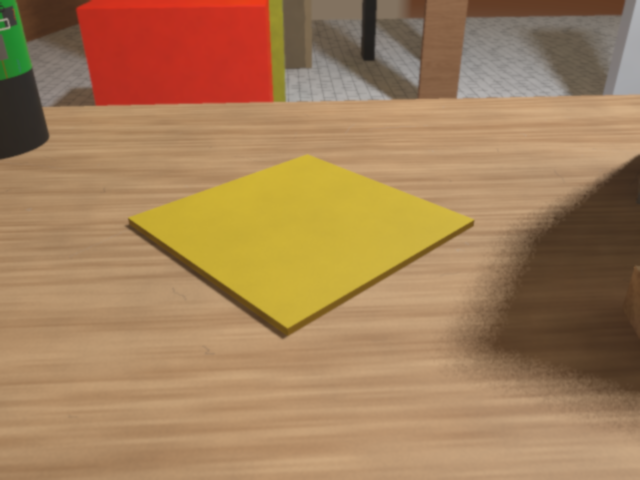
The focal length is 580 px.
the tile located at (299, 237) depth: 8.8 in
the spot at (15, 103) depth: 11.8 in
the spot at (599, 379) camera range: 6.3 in
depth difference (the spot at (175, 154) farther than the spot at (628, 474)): 6.9 in
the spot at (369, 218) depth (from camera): 9.4 in
